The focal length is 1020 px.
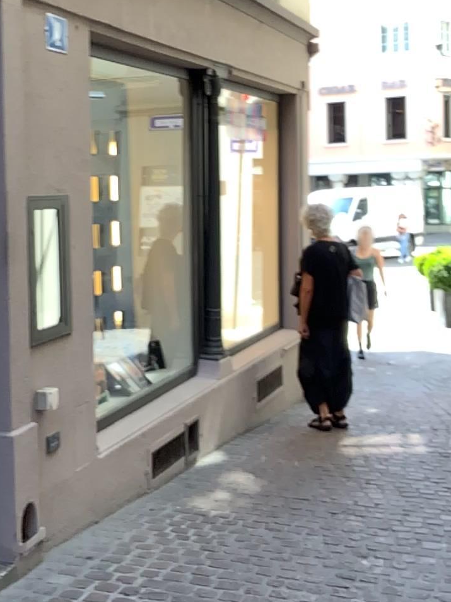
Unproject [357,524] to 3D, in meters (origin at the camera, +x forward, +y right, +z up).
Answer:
(4.98, 0.62, -1.06)

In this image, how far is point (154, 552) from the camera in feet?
14.6

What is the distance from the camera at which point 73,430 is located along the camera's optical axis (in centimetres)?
470

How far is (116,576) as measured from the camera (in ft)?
13.7

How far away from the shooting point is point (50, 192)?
450 cm

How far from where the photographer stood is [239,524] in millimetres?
4907

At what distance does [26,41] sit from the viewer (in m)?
4.21

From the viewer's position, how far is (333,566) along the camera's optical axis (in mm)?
4408

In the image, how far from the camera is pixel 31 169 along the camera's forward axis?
169 inches

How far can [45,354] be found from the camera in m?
4.48
